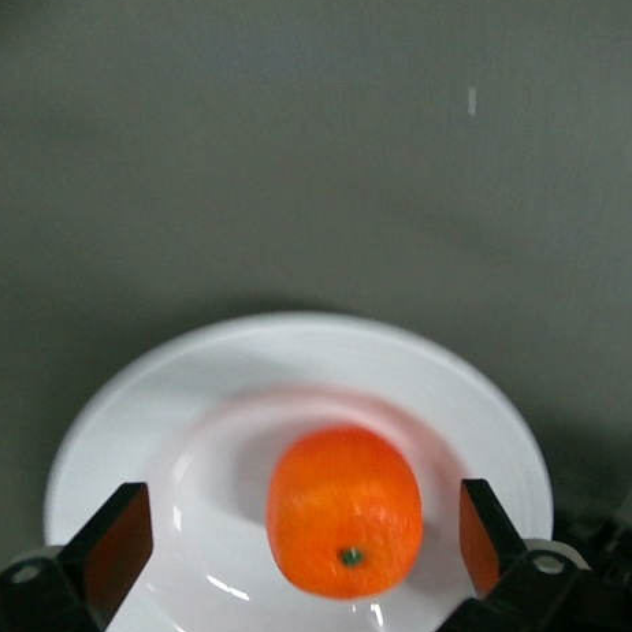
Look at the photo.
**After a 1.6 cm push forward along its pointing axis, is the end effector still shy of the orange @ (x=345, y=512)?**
Yes

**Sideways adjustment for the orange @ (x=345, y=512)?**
1.2 cm to the right or so.

